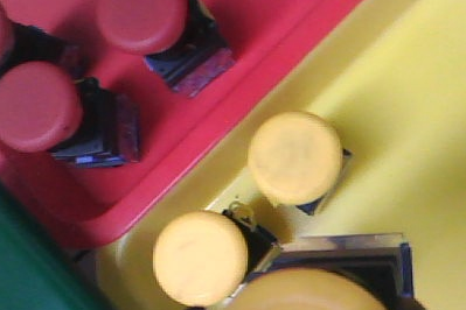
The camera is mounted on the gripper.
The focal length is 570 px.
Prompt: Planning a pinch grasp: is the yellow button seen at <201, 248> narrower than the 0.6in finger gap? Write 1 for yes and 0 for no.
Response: 0

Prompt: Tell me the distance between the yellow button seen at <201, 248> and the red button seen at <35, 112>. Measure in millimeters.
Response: Approximately 91mm

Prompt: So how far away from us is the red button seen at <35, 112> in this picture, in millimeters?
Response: Approximately 241mm

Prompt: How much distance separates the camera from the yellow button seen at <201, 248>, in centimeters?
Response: Approximately 22.9cm

